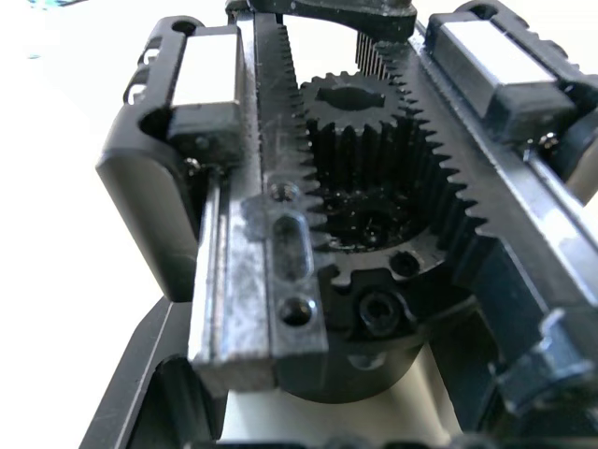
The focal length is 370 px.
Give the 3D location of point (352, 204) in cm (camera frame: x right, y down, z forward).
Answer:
(1.0, -0.4, 7.0)

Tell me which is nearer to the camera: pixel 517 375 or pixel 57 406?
pixel 517 375

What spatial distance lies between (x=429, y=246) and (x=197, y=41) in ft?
0.17

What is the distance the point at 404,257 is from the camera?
60mm

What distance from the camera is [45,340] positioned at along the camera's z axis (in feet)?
0.30

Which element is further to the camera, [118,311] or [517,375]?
[118,311]

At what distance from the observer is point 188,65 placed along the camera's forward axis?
61 mm

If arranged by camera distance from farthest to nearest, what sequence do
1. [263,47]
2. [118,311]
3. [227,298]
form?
1. [118,311]
2. [263,47]
3. [227,298]

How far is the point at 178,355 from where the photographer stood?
2.41 inches

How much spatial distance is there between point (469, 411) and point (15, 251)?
0.419ft

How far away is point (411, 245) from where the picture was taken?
0.06 m

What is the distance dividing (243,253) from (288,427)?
0.05m

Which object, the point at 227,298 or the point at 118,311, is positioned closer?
the point at 227,298

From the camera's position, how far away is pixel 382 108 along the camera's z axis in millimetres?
68

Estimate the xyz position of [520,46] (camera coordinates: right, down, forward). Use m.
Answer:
(0.037, -0.030, 0.062)

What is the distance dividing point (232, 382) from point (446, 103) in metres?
0.05

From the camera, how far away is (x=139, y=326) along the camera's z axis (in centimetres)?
6.9

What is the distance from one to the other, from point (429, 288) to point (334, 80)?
0.04m

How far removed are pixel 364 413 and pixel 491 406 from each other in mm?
30

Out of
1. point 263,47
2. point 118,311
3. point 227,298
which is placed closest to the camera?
point 227,298

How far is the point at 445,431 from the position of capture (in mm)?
78

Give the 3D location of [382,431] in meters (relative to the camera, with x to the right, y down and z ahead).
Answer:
(0.018, 0.045, 0.079)

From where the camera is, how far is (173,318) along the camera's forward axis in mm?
67
